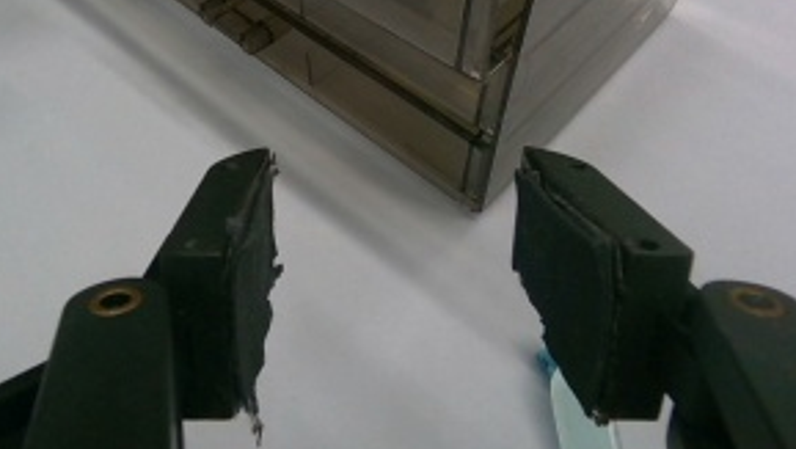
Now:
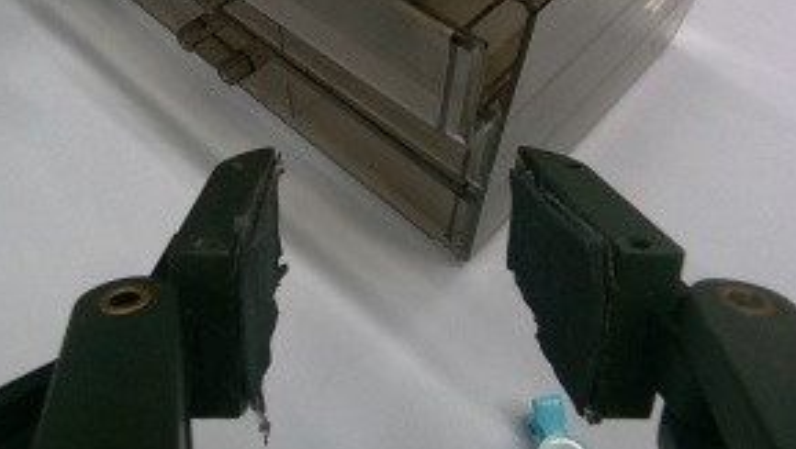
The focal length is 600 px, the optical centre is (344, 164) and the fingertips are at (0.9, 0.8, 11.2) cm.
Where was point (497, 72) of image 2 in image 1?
[507, 19]
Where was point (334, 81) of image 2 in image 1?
[354, 43]
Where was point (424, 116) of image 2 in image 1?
[442, 56]
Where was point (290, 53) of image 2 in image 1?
[311, 20]
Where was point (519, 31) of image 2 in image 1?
out of view
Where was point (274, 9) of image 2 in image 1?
out of view
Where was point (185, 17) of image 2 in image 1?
out of view
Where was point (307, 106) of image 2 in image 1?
[325, 74]
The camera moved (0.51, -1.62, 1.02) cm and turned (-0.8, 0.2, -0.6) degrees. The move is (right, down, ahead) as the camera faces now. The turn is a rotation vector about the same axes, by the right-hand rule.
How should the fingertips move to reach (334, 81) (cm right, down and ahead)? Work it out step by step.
Same point in image 1: (354, 43)
Lens distortion: small
Corrected for the turn = (354, 43) rotated by (0.8, -0.2, 0.6) degrees = (353, 34)
Parallax in y = 34 - 81 = -47 px
Pixels from centre = 34 - 164 = -130 px
Depth = (focal length * move down - pixels from centre * move ahead) / parallax = (600 * (-1.62) - (-130) * 1.02) / (-47) = (-972 - (-132.6)) / (-47) = -839.4 / (-47) = 17.9 cm
Right of the camera = (x - centre x) * depth / focal length = (334 - 344) * 17.9 / 600 = -0.3 cm
Down from the camera = (y - centre y) * depth / focal length = (81 - 164) * 17.9 / 600 = -2.5 cm
Offset = (right, down, depth) - fingertips = (-0.3, -2.5, 17.9) - (0.9, 0.8, 11.2) = (-1.2, -3.3, 6.7) cm
Is that point where the fingertips would close? no
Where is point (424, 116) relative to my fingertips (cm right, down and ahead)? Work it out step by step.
Same point in image 1: (442, 56)
Lens distortion: small
Corrected for the turn = (442, 56) rotated by (0.8, -0.2, 0.6) degrees = (441, 48)
Parallax in y = 48 - 116 = -68 px
Pixels from centre = 48 - 164 = -116 px
Depth = (focal length * move down - pixels from centre * move ahead) / parallax = (600 * (-1.62) - (-116) * 1.02) / (-68) = (-972 - (-118.32)) / (-68) = -853.68 / (-68) = 12.6 cm
Right of the camera = (x - centre x) * depth / focal length = (424 - 344) * 12.6 / 600 = 1.7 cm
Down from the camera = (y - centre y) * depth / focal length = (116 - 164) * 12.6 / 600 = -1.0 cm
Offset = (right, down, depth) - fingertips = (1.7, -1.0, 12.6) - (0.9, 0.8, 11.2) = (0.8, -1.8, 1.4) cm
Is that point where the fingertips would close? no
